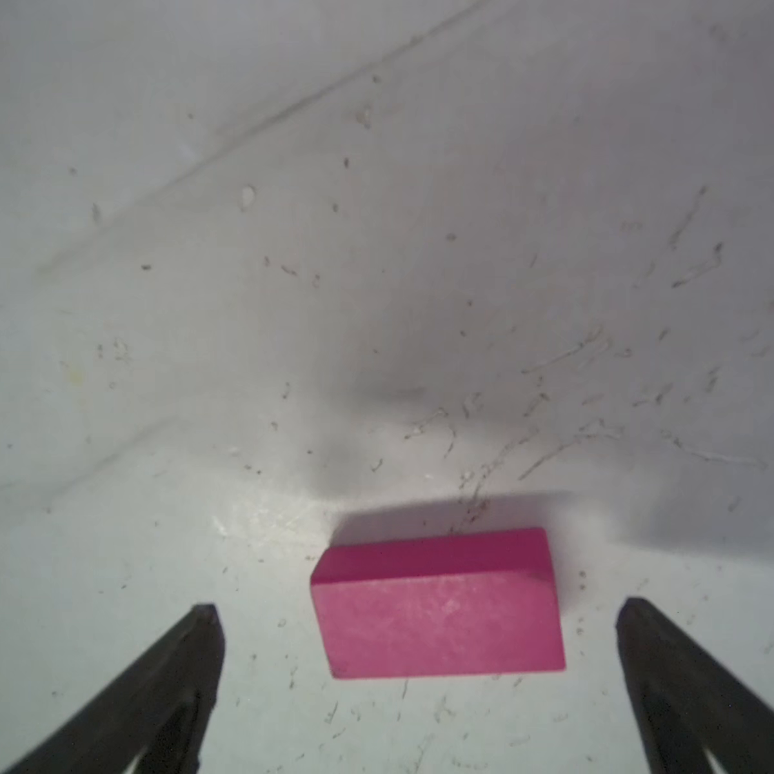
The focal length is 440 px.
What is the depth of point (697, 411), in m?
0.101
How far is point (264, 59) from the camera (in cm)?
9.6
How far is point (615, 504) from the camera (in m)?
0.109
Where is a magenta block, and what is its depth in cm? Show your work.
Location: (438, 605)
Endpoints: (318, 620), (557, 598)
Size in the image = sqrt((557 - 318)^2 + (620 - 598)^2) = 240 px
Actual size: about 6.0 cm
Depth = focal length * actual size / size in the image = 440 * 6.0 / 240 = 11.0 cm
